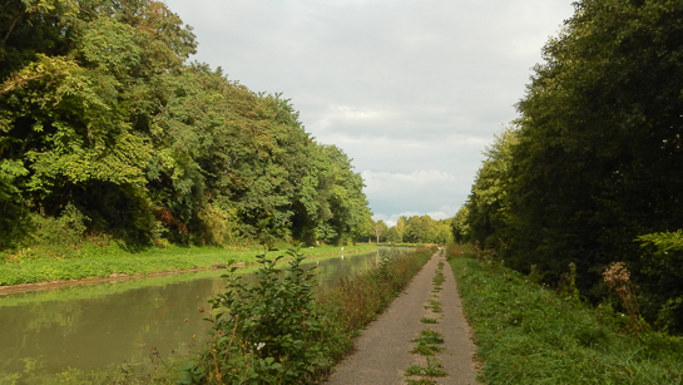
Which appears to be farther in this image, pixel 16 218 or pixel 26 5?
pixel 16 218

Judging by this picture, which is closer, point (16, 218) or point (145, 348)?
point (145, 348)

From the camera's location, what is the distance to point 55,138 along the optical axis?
19.5 meters

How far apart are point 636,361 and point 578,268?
1090 centimetres

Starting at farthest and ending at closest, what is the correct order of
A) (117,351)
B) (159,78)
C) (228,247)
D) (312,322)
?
(228,247), (159,78), (117,351), (312,322)

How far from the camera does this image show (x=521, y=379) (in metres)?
5.55

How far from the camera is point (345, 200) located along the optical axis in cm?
6690

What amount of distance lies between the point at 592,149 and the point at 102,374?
13.7m

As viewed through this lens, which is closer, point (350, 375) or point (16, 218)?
point (350, 375)

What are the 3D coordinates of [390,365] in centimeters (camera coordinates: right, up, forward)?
(76, -274, 683)

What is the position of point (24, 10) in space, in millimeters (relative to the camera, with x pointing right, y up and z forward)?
(-13250, 7580, 17353)

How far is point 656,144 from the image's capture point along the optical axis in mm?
11494

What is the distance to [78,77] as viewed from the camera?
17395mm

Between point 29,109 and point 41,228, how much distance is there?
5.76 meters

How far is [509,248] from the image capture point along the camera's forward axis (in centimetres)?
2741

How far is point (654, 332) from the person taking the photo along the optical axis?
7.62m

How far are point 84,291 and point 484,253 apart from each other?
26683 mm

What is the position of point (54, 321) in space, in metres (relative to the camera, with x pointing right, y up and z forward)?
(-7.00, -3.15, 10.11)

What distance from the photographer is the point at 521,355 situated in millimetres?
6564

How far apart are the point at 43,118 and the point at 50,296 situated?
10.2 m

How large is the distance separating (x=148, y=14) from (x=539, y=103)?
81.0 feet

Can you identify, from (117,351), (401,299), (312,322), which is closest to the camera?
(312,322)

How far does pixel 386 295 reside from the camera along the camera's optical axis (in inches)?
529
